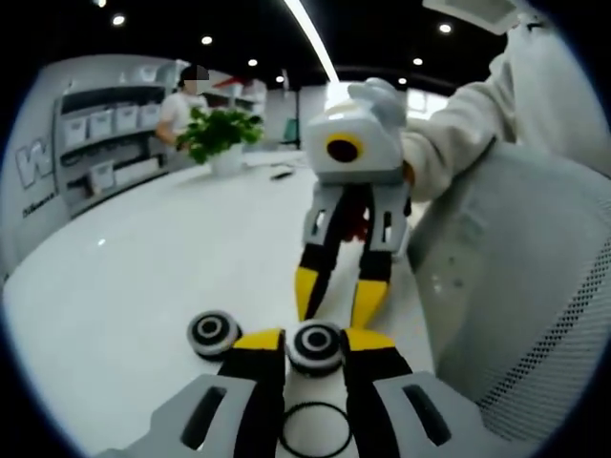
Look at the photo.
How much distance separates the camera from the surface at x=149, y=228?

Somewhere near 0.322 m.

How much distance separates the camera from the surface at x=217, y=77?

Somewhere near 2.706 m.

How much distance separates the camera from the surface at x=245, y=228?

Somewhere near 0.322 m.

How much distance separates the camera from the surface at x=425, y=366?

Somewhere near 0.111 m.

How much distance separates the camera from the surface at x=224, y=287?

Somewhere near 0.195 m.

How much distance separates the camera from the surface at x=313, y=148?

Somewhere near 0.141 m.

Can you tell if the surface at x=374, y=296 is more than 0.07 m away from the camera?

yes

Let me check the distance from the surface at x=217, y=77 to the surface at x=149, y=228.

4.061 m

